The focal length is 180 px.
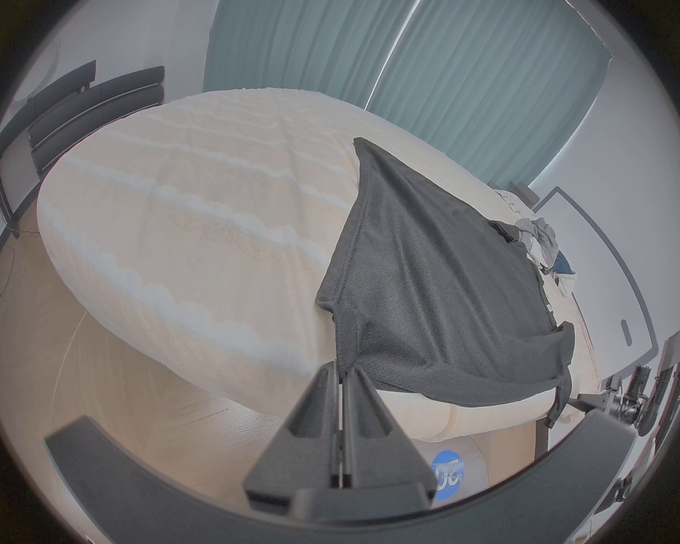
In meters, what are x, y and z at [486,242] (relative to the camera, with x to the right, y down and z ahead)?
(0.274, -0.056, 0.286)

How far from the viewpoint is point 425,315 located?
14.3 cm

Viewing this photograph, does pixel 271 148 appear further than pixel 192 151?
Yes

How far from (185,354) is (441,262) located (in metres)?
0.241

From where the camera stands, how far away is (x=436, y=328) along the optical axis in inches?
5.47

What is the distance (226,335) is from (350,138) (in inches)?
16.01

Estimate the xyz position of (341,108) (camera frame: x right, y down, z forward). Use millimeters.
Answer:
(5, -662, 592)

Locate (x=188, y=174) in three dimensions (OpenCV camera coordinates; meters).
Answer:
(-0.143, -0.093, 0.130)

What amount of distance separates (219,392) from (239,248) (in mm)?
99

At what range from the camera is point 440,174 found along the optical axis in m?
0.431

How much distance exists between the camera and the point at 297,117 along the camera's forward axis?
32.2 cm

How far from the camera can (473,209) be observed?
1.210 ft

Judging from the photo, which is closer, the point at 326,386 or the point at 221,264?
the point at 326,386

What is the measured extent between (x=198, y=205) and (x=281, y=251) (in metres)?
0.079

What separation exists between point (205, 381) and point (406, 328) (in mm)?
146

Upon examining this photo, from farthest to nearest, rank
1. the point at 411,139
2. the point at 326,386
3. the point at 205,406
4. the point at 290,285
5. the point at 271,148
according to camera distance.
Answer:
1. the point at 411,139
2. the point at 205,406
3. the point at 271,148
4. the point at 290,285
5. the point at 326,386

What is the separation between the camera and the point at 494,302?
0.193 meters

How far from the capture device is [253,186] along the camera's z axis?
0.149 meters

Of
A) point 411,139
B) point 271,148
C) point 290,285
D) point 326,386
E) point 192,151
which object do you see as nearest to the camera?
point 326,386

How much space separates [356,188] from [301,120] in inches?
10.45

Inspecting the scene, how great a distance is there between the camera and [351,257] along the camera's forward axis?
0.146 m

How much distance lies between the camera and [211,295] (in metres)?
0.094

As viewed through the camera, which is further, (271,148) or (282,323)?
(271,148)
